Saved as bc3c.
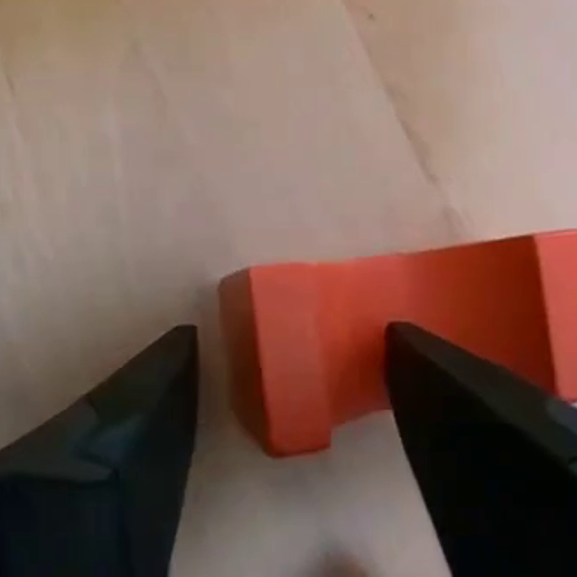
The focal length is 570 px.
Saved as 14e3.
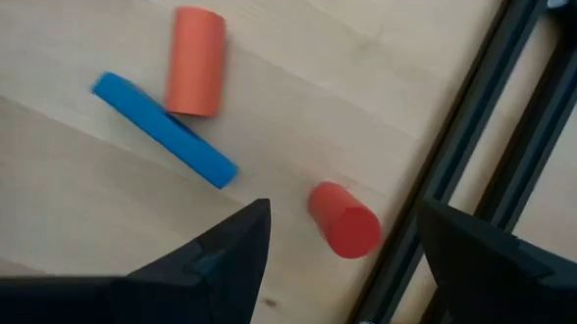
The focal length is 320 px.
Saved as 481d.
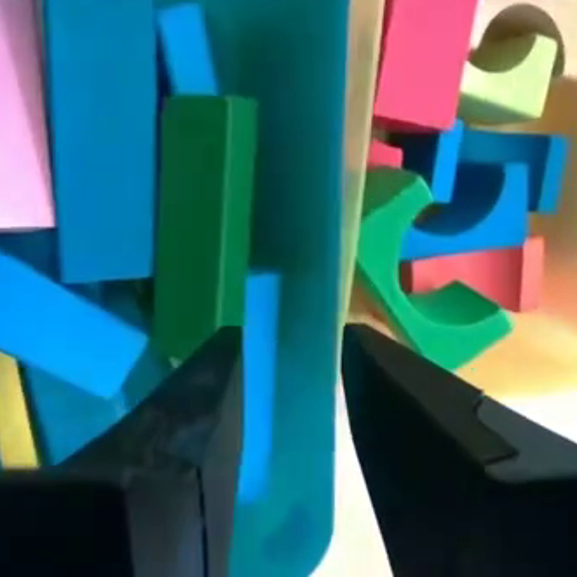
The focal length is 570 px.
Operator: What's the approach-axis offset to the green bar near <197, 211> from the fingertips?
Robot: 0.061 m
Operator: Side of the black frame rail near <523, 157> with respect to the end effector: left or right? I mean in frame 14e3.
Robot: right
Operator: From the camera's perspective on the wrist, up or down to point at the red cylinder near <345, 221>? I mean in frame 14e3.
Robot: down
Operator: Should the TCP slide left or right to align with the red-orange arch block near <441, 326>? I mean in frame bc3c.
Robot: right
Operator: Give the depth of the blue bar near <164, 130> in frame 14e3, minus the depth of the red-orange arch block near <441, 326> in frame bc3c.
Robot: 0.077 m
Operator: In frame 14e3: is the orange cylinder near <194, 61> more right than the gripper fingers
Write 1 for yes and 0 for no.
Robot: 0
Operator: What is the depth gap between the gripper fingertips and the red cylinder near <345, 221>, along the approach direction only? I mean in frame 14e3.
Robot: 0.052 m
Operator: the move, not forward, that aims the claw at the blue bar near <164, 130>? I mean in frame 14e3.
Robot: 0.096 m left, 0.010 m up
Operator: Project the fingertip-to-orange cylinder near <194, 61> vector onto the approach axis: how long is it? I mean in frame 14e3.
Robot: 0.096 m
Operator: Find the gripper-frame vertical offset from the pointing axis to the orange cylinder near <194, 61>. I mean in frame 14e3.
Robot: 0.047 m up
